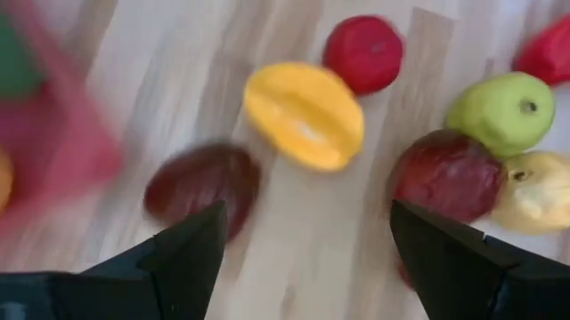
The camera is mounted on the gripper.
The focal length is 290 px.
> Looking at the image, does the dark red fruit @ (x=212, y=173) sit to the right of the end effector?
no
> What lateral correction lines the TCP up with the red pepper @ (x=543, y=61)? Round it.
right: 23 cm
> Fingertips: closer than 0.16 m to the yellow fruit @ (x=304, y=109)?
yes
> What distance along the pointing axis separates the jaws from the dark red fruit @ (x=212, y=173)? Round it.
8 cm
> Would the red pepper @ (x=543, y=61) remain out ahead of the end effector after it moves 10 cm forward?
yes
